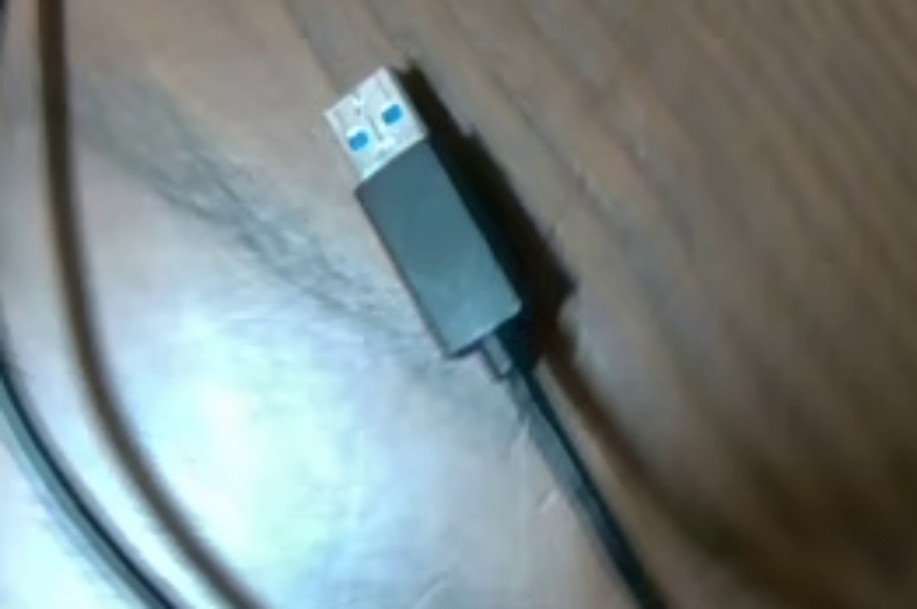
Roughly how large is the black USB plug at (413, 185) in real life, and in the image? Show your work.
Actual size ≈ 4.4 cm
Endpoints: (358, 86), (513, 365)
Apparent size = √((513 − 358)² + (365 − 86)²) = 319 px
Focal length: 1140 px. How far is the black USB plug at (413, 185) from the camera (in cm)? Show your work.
Depth = focal length × actual size ÷ apparent size = 1140 × 4.4 ÷ 319 = 15.7 cm
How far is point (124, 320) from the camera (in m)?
0.169
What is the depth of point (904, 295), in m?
0.149
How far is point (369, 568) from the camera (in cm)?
16.7
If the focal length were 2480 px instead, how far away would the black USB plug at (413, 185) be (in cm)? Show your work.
Depth = focal length × actual size ÷ apparent size = 2480 × 4.4 ÷ 319 = 34.2 cm
